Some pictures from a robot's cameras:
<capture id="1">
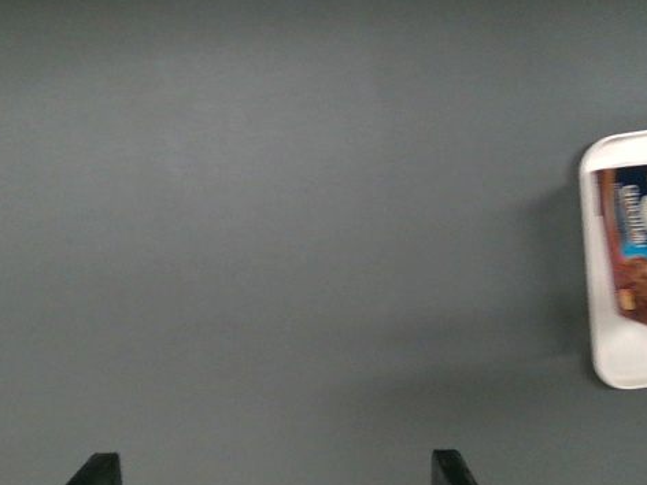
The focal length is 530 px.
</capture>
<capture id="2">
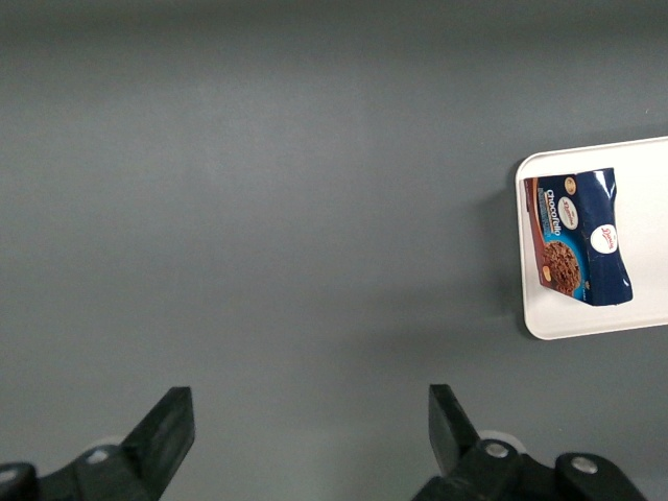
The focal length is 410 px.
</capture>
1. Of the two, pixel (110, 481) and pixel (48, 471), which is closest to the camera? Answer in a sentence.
Measured from the camera, the closer of pixel (110, 481) and pixel (48, 471) is pixel (110, 481).
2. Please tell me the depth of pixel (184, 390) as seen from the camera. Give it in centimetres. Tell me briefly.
Measured from the camera, pixel (184, 390) is 14.2 cm away.
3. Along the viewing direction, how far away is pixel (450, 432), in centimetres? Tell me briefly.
The distance from the camera to pixel (450, 432) is 11.5 cm.
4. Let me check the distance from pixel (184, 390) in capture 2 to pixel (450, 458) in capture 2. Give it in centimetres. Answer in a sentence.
The distance of pixel (184, 390) in capture 2 from pixel (450, 458) in capture 2 is about 9.1 cm.
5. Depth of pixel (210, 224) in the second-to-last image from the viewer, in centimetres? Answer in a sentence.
From where the picture was taken, pixel (210, 224) in the second-to-last image is about 56.8 cm away.
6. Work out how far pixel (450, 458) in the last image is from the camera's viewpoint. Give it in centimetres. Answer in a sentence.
From the look of it, pixel (450, 458) in the last image is 11.5 cm from the camera.
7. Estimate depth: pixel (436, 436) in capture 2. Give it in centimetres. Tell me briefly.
Pixel (436, 436) in capture 2 is at a depth of 13.5 cm.
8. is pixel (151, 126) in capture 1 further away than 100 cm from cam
No.
